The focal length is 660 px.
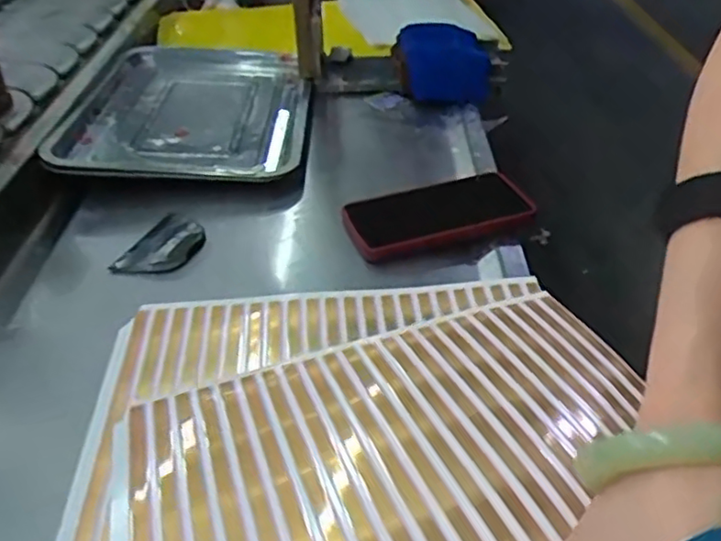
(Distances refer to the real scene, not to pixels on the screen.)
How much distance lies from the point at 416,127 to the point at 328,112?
0.363 ft

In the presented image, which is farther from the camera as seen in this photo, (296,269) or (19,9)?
(19,9)

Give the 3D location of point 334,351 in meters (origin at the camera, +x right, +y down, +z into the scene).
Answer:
(-0.019, 0.059, 0.478)

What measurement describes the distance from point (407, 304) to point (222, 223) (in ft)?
0.68

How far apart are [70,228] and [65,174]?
0.06 m

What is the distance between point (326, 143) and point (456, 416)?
40.9 centimetres

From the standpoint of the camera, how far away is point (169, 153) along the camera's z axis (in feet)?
2.26

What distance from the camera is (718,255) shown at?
0.27 m

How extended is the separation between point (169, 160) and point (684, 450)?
0.57 metres

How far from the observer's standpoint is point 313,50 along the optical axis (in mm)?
864

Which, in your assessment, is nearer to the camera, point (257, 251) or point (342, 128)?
point (257, 251)

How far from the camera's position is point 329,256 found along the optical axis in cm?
65.6

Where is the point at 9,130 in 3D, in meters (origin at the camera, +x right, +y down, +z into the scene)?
(-0.377, -0.150, 0.710)

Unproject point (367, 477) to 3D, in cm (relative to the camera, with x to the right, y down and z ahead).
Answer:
(0.4, 11.5, 36.6)

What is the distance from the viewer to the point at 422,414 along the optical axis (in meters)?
0.41

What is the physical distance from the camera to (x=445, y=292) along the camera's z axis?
0.54 meters

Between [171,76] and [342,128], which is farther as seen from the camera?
[171,76]

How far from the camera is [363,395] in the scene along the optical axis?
1.419 feet

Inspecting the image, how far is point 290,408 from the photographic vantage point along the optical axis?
41.5 centimetres

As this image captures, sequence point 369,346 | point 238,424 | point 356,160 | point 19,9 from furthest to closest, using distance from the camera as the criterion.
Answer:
point 19,9
point 356,160
point 369,346
point 238,424

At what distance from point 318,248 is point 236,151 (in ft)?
0.56

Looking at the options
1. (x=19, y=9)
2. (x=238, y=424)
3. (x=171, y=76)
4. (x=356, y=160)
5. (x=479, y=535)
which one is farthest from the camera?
(x=19, y=9)

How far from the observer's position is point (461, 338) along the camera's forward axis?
47.8cm
